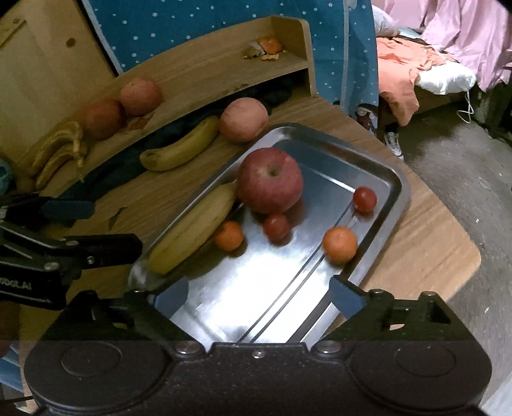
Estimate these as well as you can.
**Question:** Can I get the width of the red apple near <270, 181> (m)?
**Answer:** 0.065 m

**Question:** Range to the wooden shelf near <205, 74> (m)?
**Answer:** 0.350 m

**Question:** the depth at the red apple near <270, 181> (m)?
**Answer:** 0.218 m

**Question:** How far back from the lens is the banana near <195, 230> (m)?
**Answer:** 0.213 m

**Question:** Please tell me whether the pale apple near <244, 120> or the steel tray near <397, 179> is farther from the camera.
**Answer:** The pale apple

